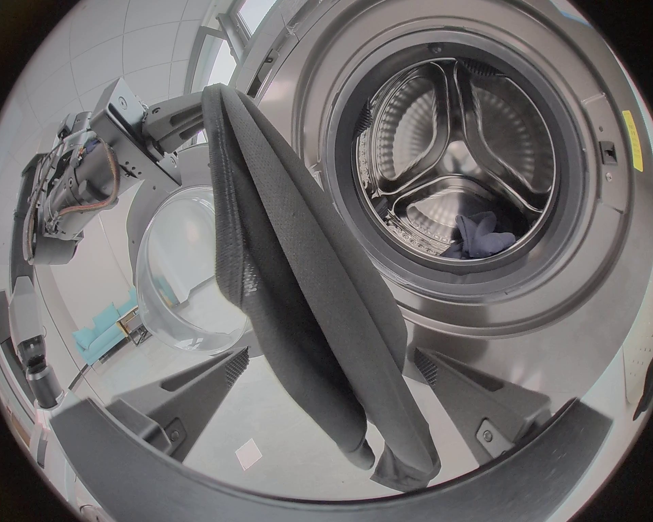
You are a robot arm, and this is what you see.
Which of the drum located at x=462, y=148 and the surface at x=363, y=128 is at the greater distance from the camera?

drum located at x=462, y=148

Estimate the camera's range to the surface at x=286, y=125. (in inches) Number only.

10.0

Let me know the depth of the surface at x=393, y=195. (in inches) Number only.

19.4

